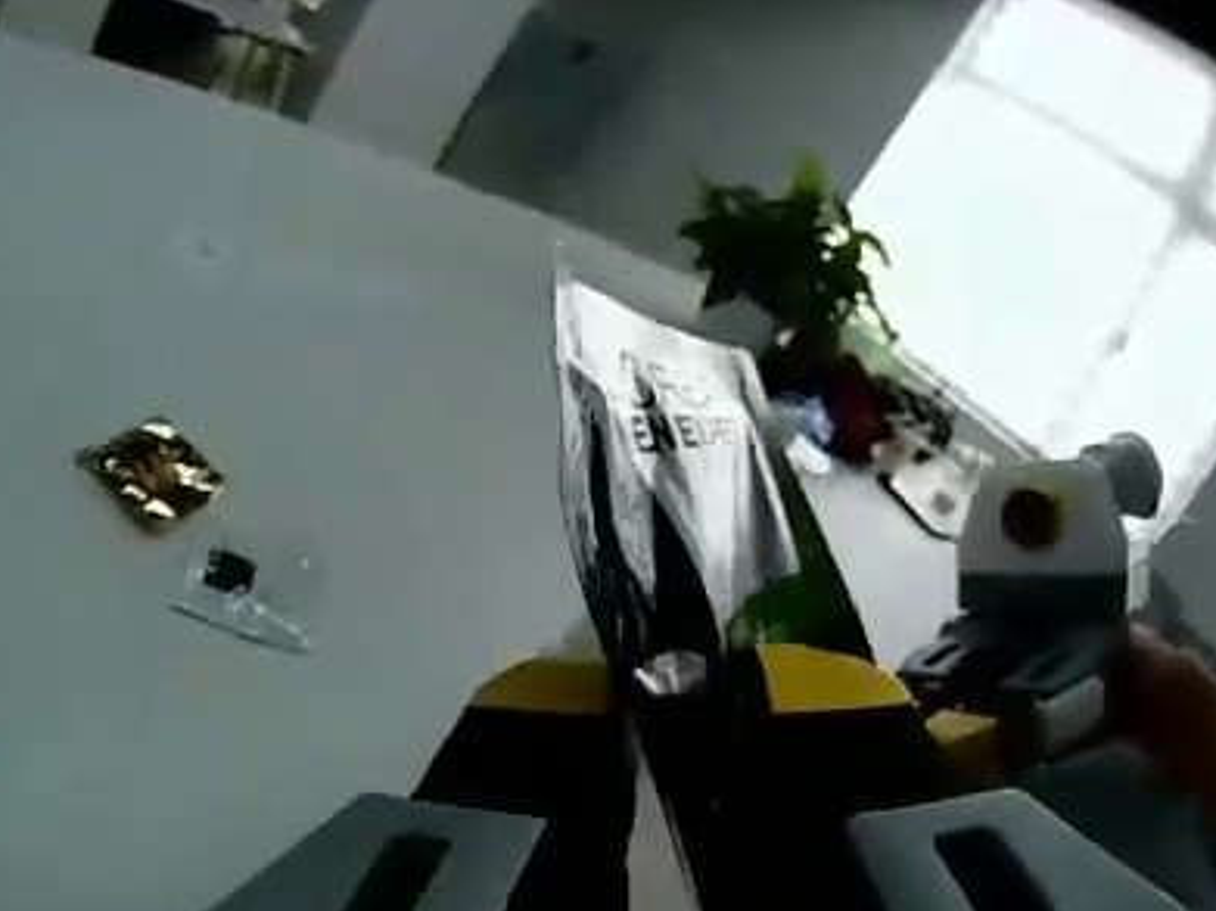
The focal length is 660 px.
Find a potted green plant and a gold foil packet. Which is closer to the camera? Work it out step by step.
Potted green plant: pixel (788, 253), depth ≈ 105.8 cm
Gold foil packet: pixel (147, 467), depth ≈ 24.1 cm
Comparison: 24.1 < 105.8
Answer: gold foil packet
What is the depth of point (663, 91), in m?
2.88
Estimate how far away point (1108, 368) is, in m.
1.98
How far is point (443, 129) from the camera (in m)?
2.78
